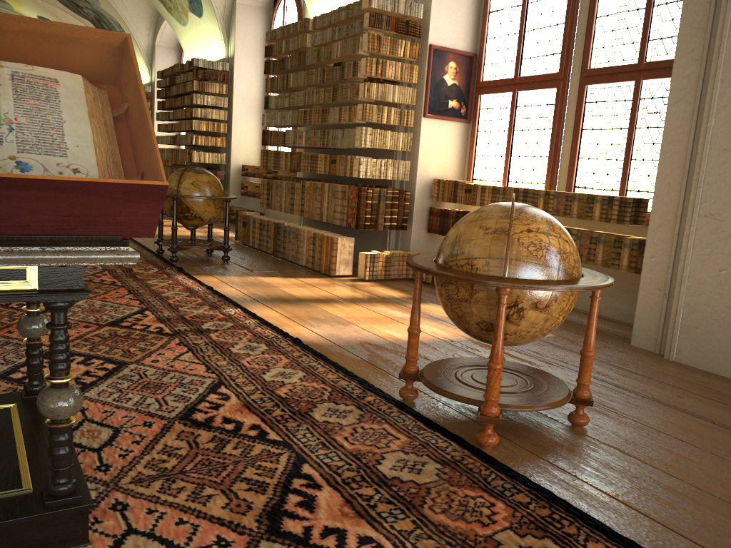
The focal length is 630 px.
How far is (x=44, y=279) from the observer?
7.15 feet

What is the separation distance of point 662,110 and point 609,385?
11.7 feet

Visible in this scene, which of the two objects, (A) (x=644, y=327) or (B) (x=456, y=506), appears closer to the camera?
(B) (x=456, y=506)

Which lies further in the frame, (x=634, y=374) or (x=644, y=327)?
(x=644, y=327)

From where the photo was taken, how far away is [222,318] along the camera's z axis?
6.06m

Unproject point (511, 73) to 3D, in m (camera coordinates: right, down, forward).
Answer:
(2.03, -2.95, 8.78)

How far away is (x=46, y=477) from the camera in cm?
257

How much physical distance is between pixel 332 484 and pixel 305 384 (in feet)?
4.65

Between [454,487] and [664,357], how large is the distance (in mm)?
3682

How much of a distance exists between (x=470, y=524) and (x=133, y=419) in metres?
1.99

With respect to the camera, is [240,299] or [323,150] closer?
[240,299]

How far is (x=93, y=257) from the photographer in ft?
6.89

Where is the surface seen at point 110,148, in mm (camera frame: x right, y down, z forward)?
(-833, -453, 2066)

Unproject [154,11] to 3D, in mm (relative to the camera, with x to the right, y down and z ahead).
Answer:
(-6975, -9093, 20927)

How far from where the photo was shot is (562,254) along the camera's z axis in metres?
3.65

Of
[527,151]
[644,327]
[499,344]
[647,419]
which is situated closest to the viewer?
[499,344]

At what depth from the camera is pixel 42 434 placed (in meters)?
2.94

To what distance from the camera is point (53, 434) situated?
2.35 meters

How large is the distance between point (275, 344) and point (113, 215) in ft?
10.9

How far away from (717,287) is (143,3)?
20428mm

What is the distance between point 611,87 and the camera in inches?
292

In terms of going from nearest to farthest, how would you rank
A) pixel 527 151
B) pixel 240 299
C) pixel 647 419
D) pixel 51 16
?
pixel 647 419, pixel 240 299, pixel 527 151, pixel 51 16

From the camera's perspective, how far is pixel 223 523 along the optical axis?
2645 millimetres
